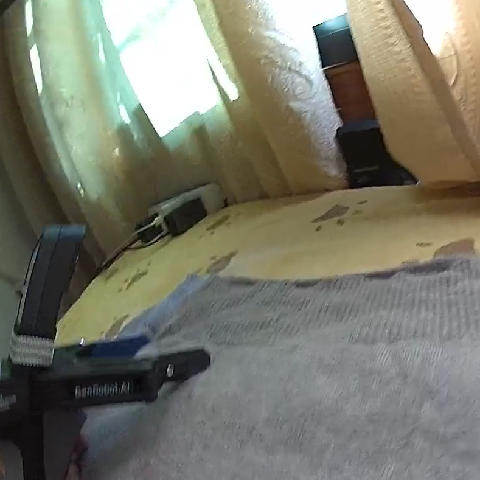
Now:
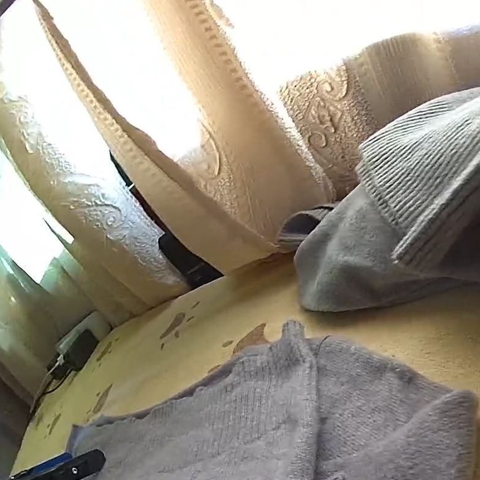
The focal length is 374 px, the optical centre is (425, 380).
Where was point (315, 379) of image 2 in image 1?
out of view
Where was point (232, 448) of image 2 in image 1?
[467, 335]
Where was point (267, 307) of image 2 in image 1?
[469, 226]
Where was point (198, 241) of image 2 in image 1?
[410, 140]
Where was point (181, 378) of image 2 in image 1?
[359, 261]
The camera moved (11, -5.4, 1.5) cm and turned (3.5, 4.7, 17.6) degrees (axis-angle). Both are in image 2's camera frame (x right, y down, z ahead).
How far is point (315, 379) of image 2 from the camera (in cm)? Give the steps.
Same point in image 1: out of view, so can't triangulate
Estimated depth ≈ 19.5 cm
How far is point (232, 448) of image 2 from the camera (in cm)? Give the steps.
Same point in image 1: (467, 335)
Lens distortion: too large to triangulate
Estimated depth ≈ 19.0 cm
